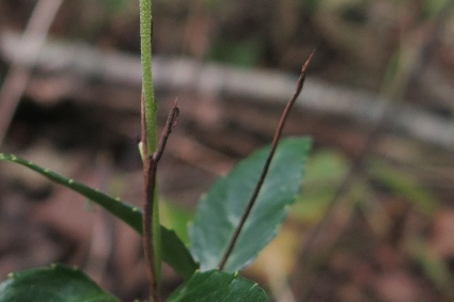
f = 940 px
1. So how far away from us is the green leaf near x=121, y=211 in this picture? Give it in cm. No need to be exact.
Around 17 centimeters.
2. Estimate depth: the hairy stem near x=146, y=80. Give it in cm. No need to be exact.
That's 16 centimeters.
